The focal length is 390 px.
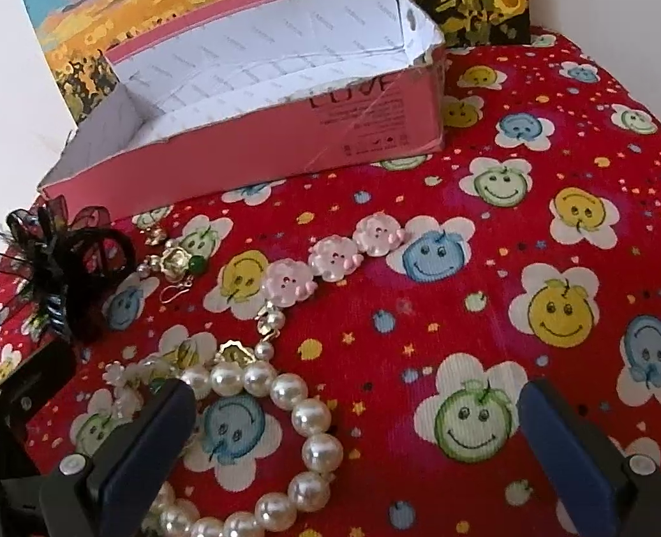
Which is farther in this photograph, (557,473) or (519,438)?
(519,438)

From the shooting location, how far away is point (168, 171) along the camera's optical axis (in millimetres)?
209

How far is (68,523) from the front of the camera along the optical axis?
4.7cm

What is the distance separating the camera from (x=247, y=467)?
0.404ft

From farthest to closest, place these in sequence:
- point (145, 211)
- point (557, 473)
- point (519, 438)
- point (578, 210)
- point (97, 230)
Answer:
point (145, 211), point (97, 230), point (578, 210), point (519, 438), point (557, 473)

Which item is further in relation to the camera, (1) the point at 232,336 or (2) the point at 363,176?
(2) the point at 363,176

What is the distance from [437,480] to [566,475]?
0.150 ft

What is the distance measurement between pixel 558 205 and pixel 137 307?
214 millimetres

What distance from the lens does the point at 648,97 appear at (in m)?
0.316

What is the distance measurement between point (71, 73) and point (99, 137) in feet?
0.424

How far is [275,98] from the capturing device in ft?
0.941

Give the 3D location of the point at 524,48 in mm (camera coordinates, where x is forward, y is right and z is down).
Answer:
(268, 164, -191)

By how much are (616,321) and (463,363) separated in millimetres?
63

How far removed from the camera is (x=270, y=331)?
0.513ft

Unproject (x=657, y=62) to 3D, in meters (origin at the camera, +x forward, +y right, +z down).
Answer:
(0.284, 0.372, -0.242)

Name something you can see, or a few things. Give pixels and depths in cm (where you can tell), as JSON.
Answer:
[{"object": "pearl bracelet", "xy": [284, 460]}, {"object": "box", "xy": [252, 134], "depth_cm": 19.0}, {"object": "pink flower bracelet", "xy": [335, 256]}]

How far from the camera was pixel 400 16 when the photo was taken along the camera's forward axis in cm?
27.0

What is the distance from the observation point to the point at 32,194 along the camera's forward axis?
20.50 inches
